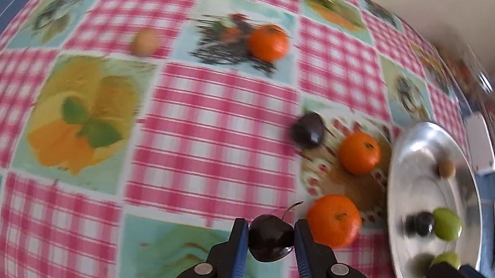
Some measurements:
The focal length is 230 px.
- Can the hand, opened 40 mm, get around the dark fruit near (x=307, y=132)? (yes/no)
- Yes.
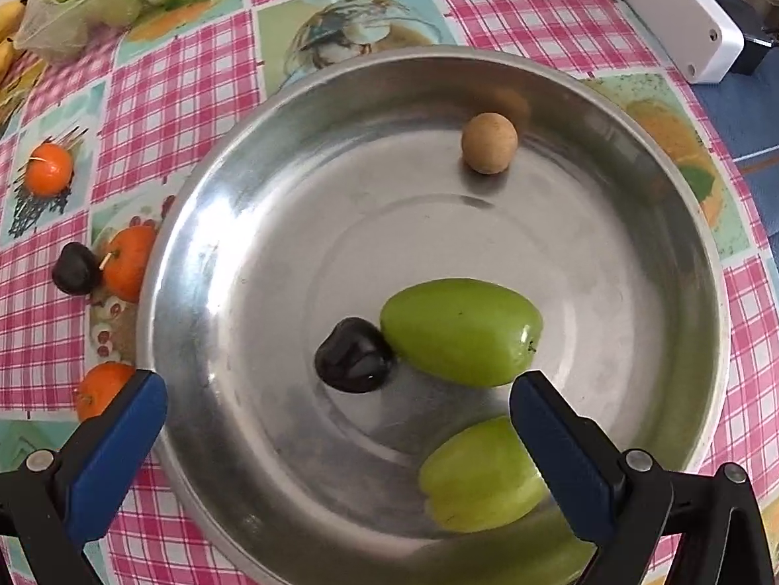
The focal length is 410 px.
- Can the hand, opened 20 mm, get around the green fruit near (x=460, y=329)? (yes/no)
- No.
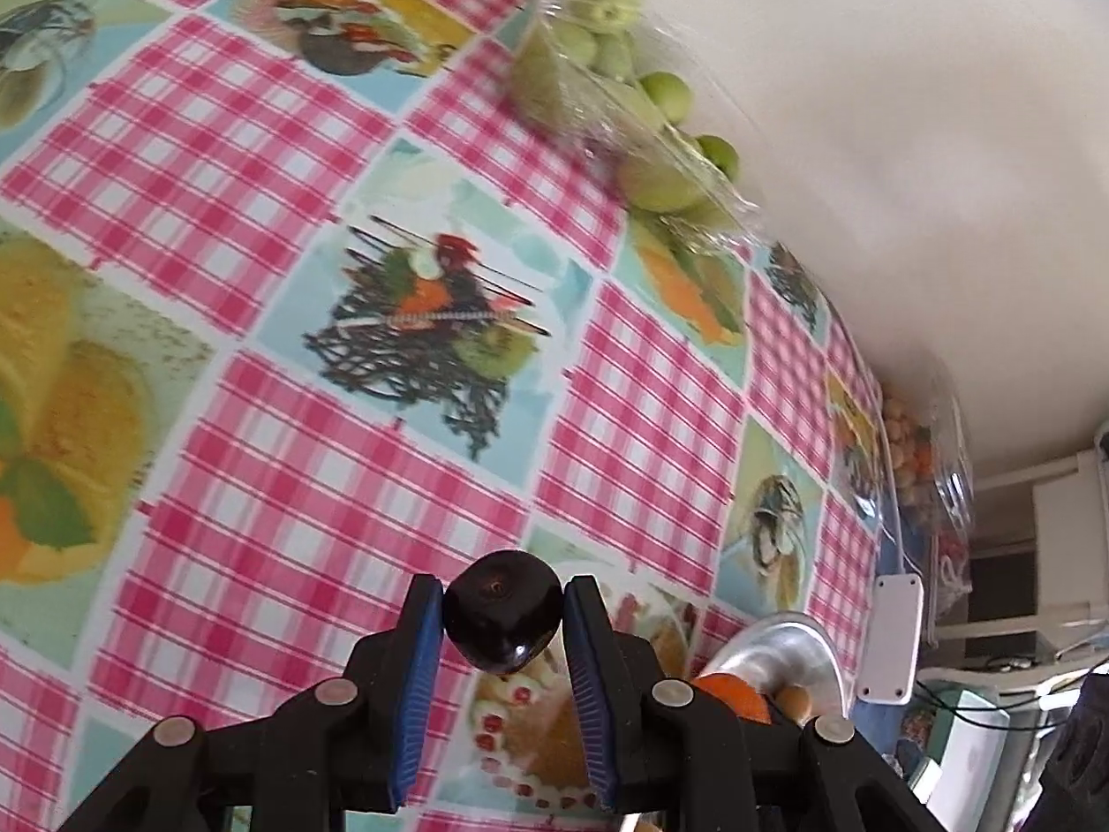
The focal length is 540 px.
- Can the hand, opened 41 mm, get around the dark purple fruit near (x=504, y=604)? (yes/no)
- Yes.
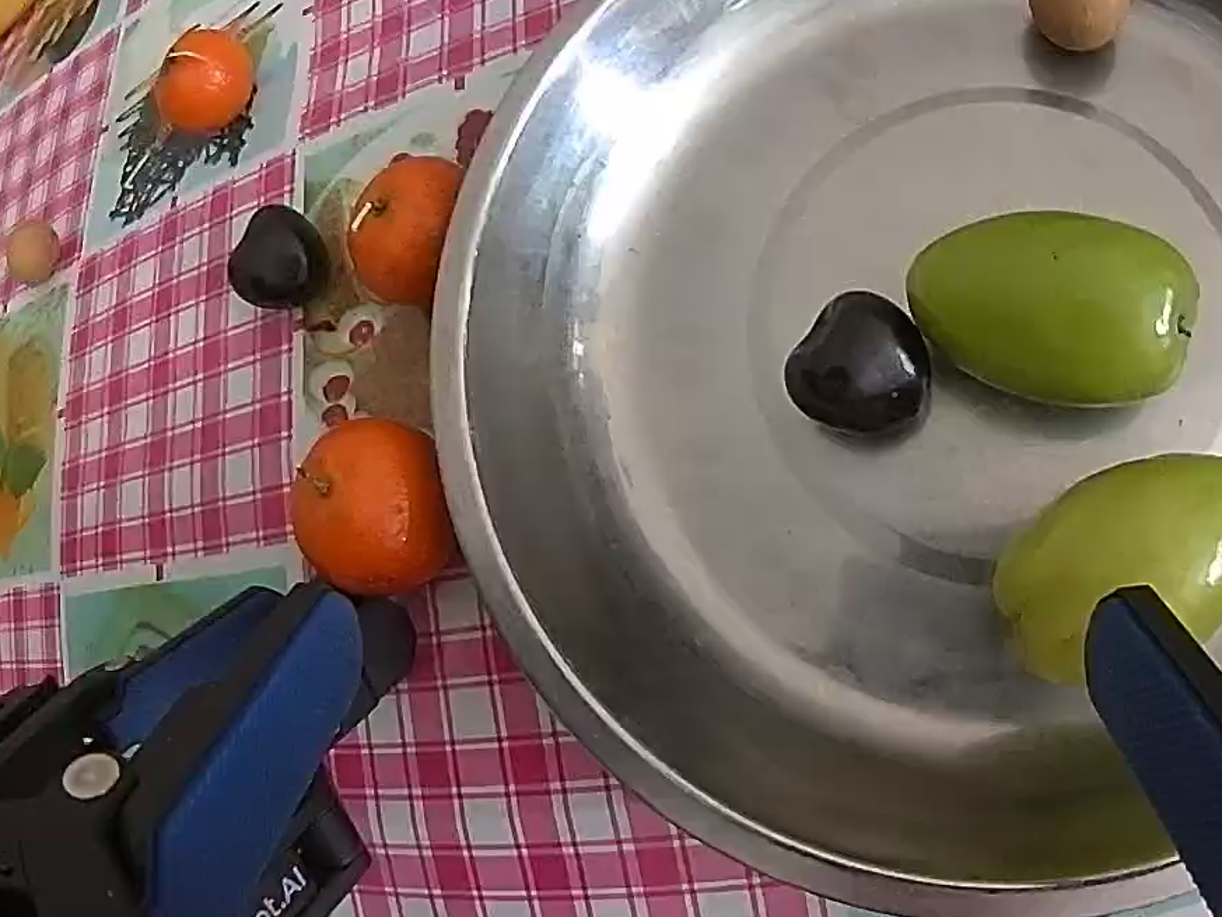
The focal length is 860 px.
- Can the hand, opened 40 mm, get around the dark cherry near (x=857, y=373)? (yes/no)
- Yes.
